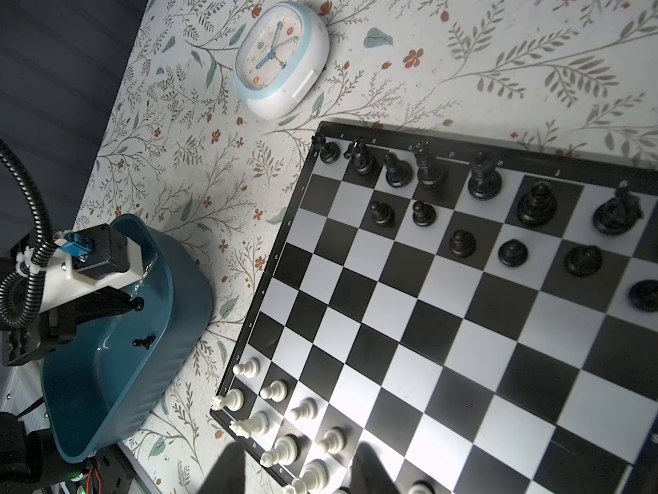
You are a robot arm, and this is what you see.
Operator: Would the gripper have to move left or right to meet the clock?
Robot: left
Operator: Would the gripper have to move left or right to meet the board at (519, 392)?
Robot: right
Operator: Would the gripper have to move left or right to meet the black pawn at (651, 296)?
Robot: right
Operator: What's the along-axis gap between the gripper tips and the clock? Use cm. Just the number.
Robot: 32.0
